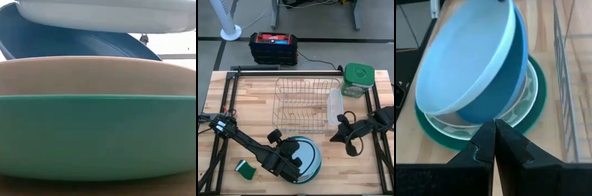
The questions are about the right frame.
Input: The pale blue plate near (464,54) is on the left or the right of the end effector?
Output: Left for the pale blue plate near (464,54).
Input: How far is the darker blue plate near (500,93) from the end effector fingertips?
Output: About 0.102 m from the darker blue plate near (500,93).
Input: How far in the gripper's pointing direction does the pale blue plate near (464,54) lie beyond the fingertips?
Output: Estimated 0.171 m.
